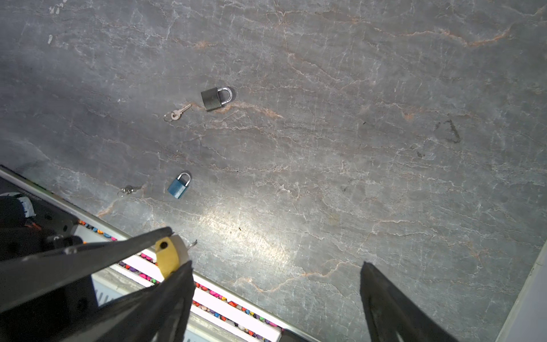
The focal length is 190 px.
Relative to the camera, the grey padlock at (x=211, y=100) sits at a depth of 32.5 cm.
The camera is separated from the point at (x=479, y=162) by 33.3 cm.
The photo places the blue padlock at (x=178, y=187) at a depth of 32.9 cm.
The point at (x=345, y=109) has a depth from the camera of 33.5 cm.
The point at (x=304, y=17) sits 33.5 cm from the camera.
The point at (x=457, y=273) is at a depth of 33.5 cm.
From the look of it, the point at (x=152, y=190) is 34.1 cm from the camera.
